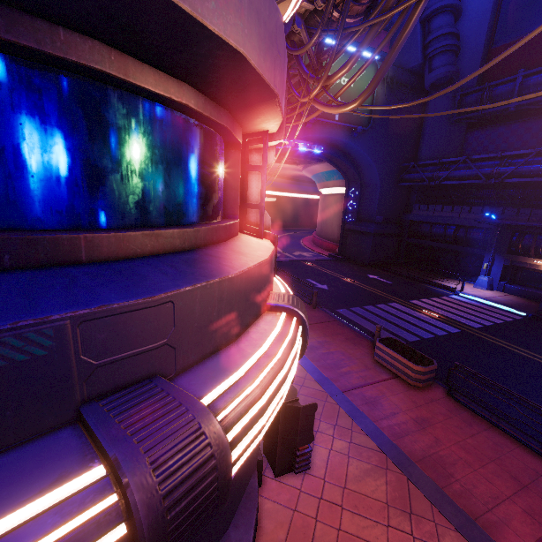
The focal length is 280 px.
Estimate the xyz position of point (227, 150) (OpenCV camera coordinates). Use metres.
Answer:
(-0.61, -1.67, 3.93)

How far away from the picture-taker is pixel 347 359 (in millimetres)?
11407

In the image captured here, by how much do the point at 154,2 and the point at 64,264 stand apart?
1.64 metres

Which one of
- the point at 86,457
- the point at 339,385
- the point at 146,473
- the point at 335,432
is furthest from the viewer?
the point at 339,385

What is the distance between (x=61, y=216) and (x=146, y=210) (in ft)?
2.03

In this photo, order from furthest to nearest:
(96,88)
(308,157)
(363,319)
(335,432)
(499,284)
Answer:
(308,157)
(499,284)
(363,319)
(335,432)
(96,88)

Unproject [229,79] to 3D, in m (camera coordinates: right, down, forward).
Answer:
(-0.35, -1.62, 2.41)

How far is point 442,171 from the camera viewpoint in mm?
25809

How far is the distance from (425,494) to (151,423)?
7339 millimetres

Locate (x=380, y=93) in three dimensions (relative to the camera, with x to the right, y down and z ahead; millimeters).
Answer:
(10280, -16649, 26628)

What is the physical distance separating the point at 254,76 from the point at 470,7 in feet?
123

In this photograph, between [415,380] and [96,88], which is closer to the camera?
[96,88]

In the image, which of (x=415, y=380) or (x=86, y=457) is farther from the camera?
(x=415, y=380)

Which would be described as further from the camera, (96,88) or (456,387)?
(456,387)

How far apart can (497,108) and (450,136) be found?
4392 millimetres

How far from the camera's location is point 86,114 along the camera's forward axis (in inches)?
76.9

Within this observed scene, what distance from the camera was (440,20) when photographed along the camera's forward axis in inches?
953

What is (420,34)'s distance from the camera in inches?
995

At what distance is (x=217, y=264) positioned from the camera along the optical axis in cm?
256

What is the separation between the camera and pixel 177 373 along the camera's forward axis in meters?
2.09

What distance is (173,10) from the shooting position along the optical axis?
5.36ft

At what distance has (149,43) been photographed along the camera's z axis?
1.85 m

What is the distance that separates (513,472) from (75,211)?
33.5 feet
